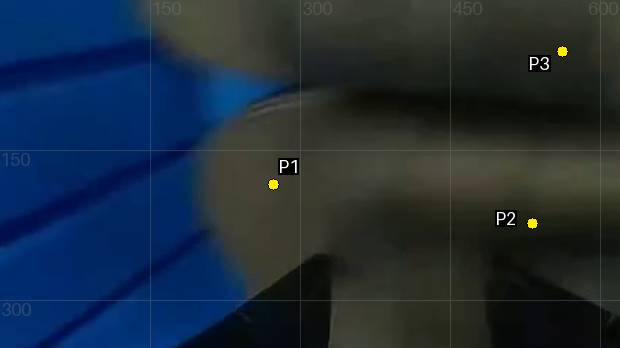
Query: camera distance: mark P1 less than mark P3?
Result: No.
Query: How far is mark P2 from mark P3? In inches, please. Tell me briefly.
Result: As the crow flies, mark P2 to mark P3 is 1.4 in.
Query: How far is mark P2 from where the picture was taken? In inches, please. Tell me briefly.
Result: Mark P2 appears at a camera distance of 3.7 in.
